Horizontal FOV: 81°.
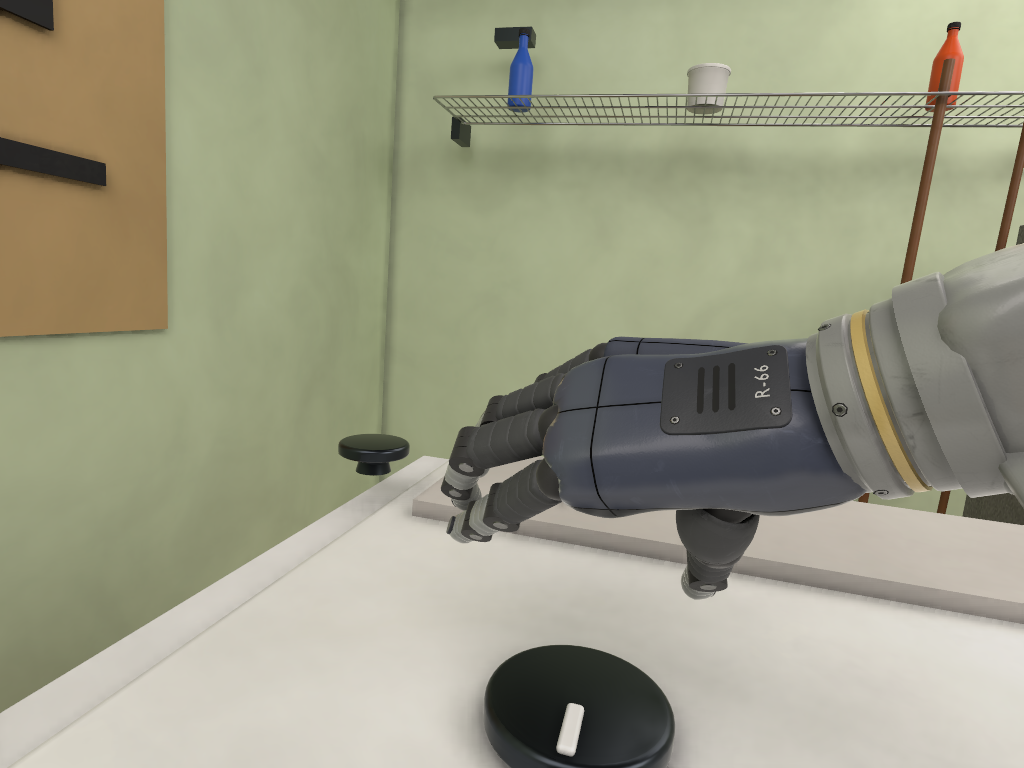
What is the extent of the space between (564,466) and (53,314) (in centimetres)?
118.5

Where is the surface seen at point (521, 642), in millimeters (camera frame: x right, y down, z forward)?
(6, 152, 352)

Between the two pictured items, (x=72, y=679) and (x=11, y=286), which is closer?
(x=72, y=679)

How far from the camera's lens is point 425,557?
1.484 feet

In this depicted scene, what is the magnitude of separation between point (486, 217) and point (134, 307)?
1.240m

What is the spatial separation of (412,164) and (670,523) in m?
1.980

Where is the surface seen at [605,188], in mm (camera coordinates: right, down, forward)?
(317, -664, 2032)

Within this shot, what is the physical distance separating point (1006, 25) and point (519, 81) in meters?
1.387

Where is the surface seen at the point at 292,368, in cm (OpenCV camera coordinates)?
(-64.4, -4.5, 175.6)

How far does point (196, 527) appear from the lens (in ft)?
4.764

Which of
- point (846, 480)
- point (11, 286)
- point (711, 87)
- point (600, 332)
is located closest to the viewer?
point (846, 480)

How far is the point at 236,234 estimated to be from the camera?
1473mm

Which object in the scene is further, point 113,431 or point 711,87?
point 711,87

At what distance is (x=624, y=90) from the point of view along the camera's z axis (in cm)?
197.7

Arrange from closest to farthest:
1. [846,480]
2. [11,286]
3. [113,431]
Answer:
1. [846,480]
2. [11,286]
3. [113,431]

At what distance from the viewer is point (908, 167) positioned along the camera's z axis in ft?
5.905

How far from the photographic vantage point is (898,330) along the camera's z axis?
6.53 inches

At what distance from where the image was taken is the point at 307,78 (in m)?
1.674

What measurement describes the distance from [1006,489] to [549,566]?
0.331 meters

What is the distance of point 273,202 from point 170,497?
0.790 meters

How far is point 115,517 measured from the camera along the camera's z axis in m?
1.228

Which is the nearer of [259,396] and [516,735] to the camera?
[516,735]

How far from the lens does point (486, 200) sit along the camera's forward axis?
7.027ft
